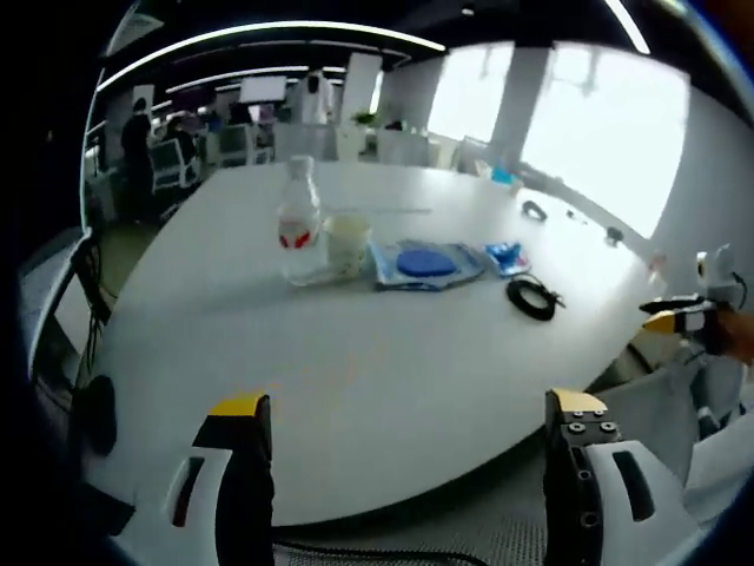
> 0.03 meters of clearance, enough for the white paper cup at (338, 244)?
no
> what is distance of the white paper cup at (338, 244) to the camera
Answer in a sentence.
The distance from the camera to the white paper cup at (338, 244) is 32.2 centimeters.
